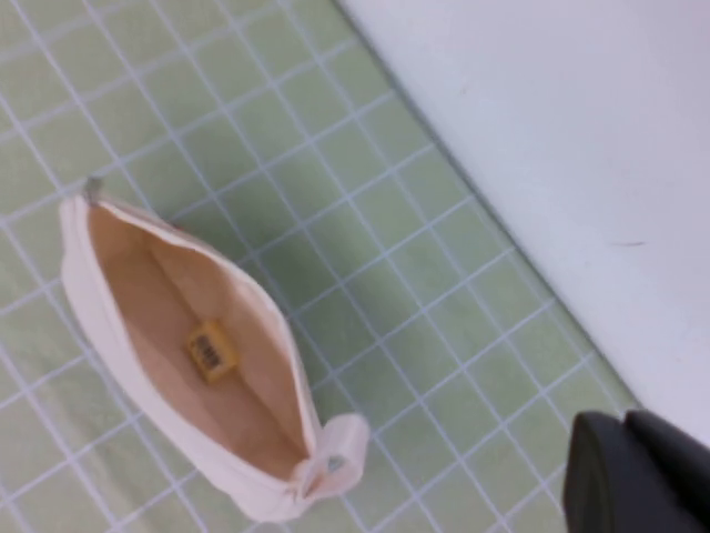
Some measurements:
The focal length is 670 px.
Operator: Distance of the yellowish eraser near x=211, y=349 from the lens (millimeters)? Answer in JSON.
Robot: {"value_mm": 431}
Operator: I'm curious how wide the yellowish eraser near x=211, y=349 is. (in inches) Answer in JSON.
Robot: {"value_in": 1.0}
